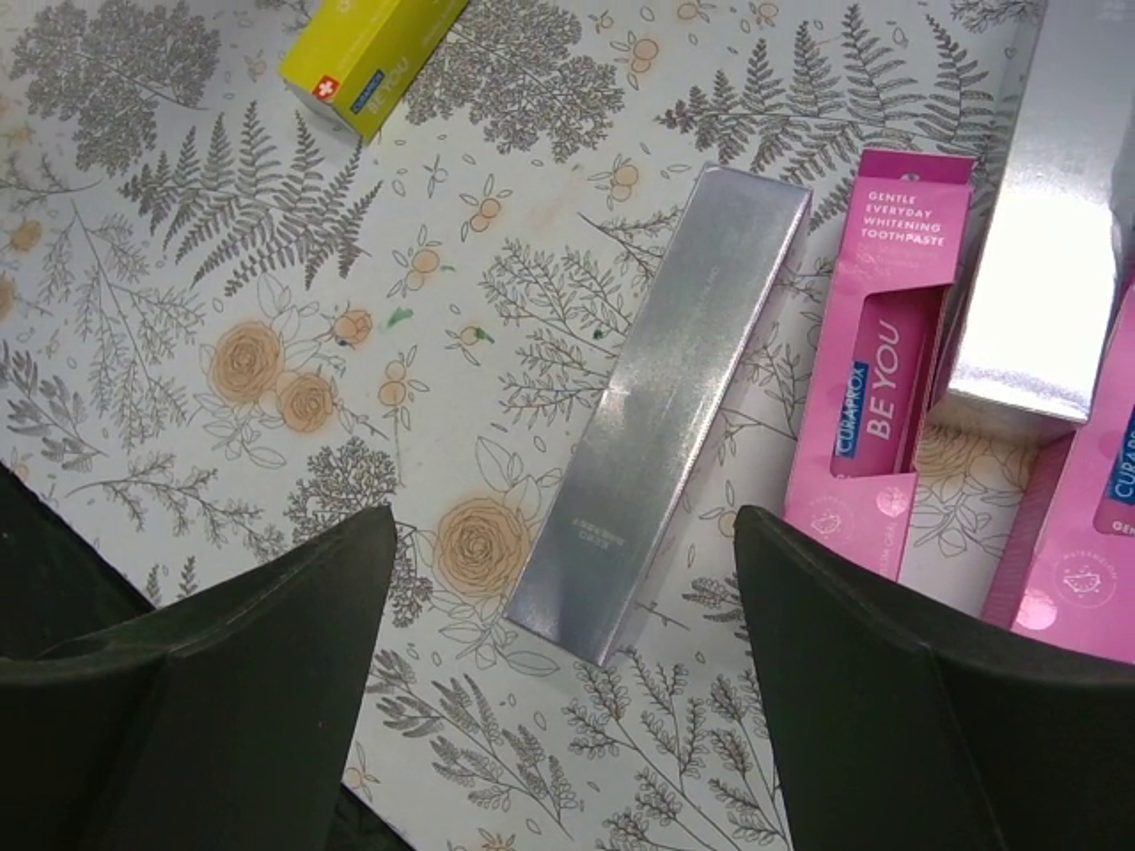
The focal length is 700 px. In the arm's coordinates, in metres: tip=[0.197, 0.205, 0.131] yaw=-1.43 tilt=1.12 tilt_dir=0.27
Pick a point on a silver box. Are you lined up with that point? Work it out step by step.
Silver box: pixel (742, 226)
Where the gripper would land if it went straight down: (627, 546)
Offset right in the image ~ 0.040 m
Offset up in the image ~ 0.103 m
Image right, in the arm's axes = (cos(yaw), sin(yaw)) = (cos(-1.43), sin(-1.43)) = (0.140, -0.990)
Image up, in the arm's axes = (-sin(yaw), cos(yaw)) = (0.990, 0.140)
Move = offset right * image right + offset up * image up = 0.040 * (0.140, -0.990) + 0.103 * (0.990, 0.140) = (0.108, -0.025) m
New position = tip + move = (0.197, 0.205) + (0.108, -0.025) = (0.305, 0.180) m
Distance to move = sqrt(0.108**2 + (-0.025)**2) = 0.111 m
Lined up (within 0.02 m)? 0.111 >= 0.02, so no
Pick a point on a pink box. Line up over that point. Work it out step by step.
Pink box: pixel (853, 479)
Where the gripper would land if it went straight down: (627, 546)
Offset right in the image ~ 0.070 m
Offset up in the image ~ 0.020 m
Image right, in the arm's axes = (cos(yaw), sin(yaw)) = (cos(-1.43), sin(-1.43)) = (0.140, -0.990)
Image up, in the arm's axes = (-sin(yaw), cos(yaw)) = (0.990, 0.140)
Move = offset right * image right + offset up * image up = 0.070 * (0.140, -0.990) + 0.020 * (0.990, 0.140) = (0.030, -0.067) m
New position = tip + move = (0.197, 0.205) + (0.030, -0.067) = (0.227, 0.138) m
Distance to move = sqrt(0.030**2 + (-0.067)**2) = 0.073 m
Already lined up (within 0.02 m)? 0.073 >= 0.02, so no
